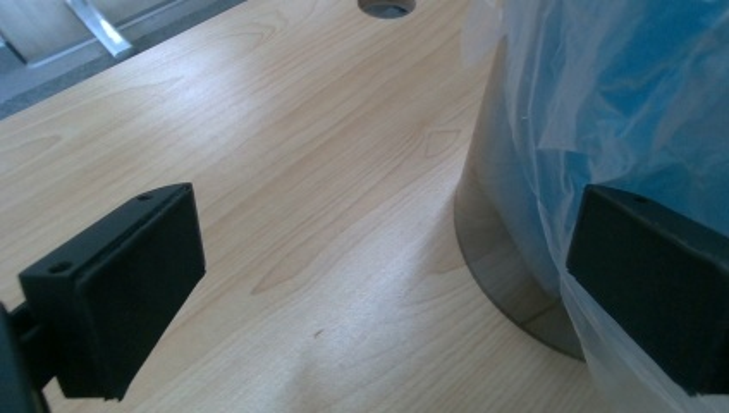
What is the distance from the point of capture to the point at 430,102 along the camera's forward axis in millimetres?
253

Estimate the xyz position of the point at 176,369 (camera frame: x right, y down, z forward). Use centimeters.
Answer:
(-8.5, 7.3, 16.8)

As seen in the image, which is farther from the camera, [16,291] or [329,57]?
[329,57]

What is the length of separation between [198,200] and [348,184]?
0.086 metres

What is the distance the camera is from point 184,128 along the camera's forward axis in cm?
24.2

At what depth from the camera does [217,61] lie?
27.5 cm

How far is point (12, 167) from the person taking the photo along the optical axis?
0.739 feet

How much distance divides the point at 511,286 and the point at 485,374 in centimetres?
4.1

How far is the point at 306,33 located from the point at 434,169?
0.519 feet

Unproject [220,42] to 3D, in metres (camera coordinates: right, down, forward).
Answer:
(-0.111, -0.127, 0.287)

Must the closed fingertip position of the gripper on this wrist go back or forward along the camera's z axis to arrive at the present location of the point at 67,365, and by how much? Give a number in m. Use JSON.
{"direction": "back", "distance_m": 0.050}

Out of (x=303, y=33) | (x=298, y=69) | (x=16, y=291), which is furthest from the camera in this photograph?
(x=303, y=33)

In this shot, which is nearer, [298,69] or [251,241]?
[251,241]

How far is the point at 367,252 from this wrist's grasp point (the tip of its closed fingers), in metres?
0.093

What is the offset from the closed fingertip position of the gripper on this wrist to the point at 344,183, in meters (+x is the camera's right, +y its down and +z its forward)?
(-0.016, -0.009, 0.111)

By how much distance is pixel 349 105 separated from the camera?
9.91 inches

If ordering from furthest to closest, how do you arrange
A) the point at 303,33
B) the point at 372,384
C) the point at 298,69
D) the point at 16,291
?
the point at 303,33 > the point at 298,69 > the point at 16,291 > the point at 372,384

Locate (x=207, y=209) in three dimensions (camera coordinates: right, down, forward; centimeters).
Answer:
(-8.9, 0.1, 21.1)

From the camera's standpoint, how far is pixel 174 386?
164mm

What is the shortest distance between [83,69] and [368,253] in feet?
4.525

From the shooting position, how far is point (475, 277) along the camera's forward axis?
0.188 meters

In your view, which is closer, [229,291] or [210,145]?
[229,291]

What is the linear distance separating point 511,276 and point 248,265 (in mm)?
130

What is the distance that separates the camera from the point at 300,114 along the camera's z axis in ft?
0.812

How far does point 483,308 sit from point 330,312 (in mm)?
74

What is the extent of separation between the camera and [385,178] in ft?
0.724

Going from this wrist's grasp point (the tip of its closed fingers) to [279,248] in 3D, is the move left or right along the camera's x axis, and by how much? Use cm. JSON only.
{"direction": "left", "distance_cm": 5.0}
